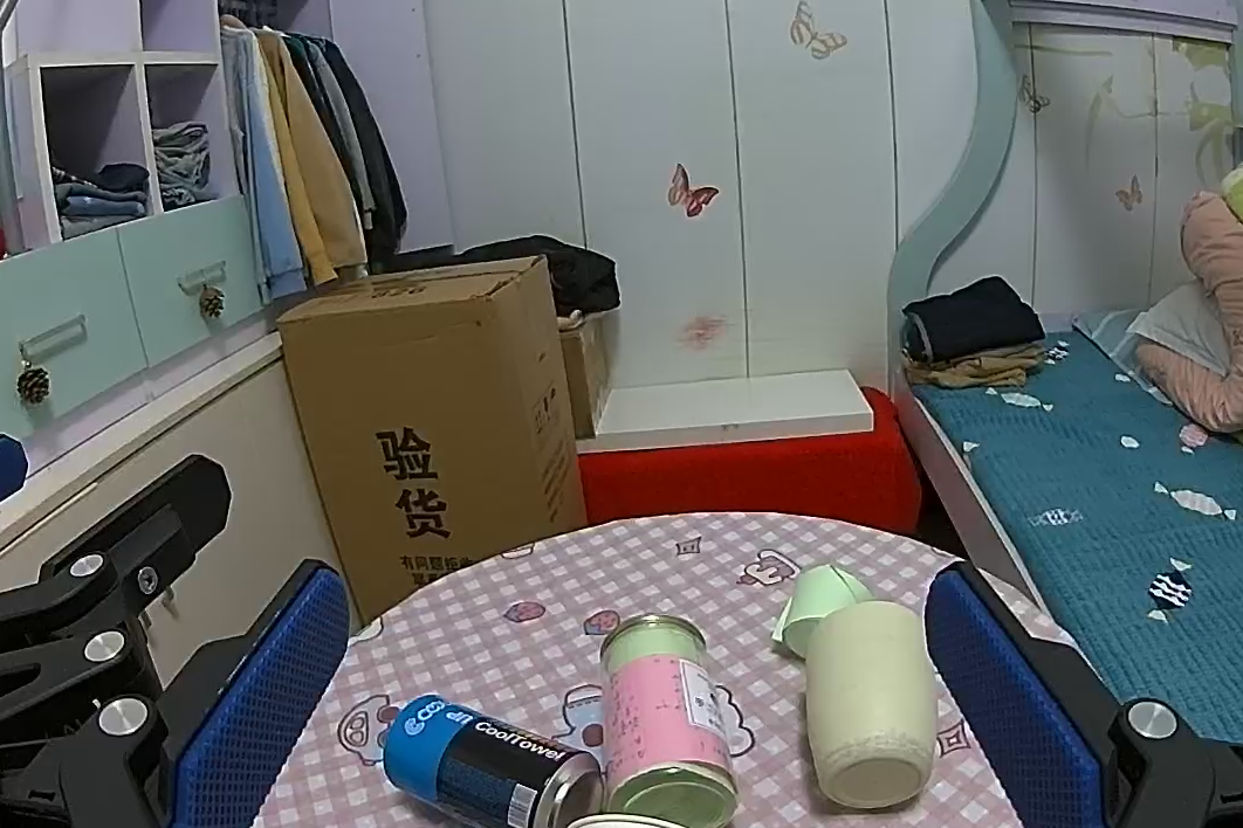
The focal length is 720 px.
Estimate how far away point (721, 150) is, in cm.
172.3
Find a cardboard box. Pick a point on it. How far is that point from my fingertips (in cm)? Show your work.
Where the fingertips would meet: pixel (636, 564), depth ≈ 12.9 cm
Cardboard box: pixel (583, 342), depth ≈ 161.2 cm
Ahead = object depth - fingertip depth = 161.2 - 12.9 = 148.3 cm
Right of the fingertips ≈ -10.7 cm
Down from the fingertips ≈ -8.8 cm
Distance = √(ahead² + right² + down²) = √(148.3² + (-10.7)² + (-8.8)²) = 148.9 cm
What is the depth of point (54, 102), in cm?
90.7
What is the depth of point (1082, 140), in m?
1.583
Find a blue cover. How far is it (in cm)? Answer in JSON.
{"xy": [1207, 600], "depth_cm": 73.0}
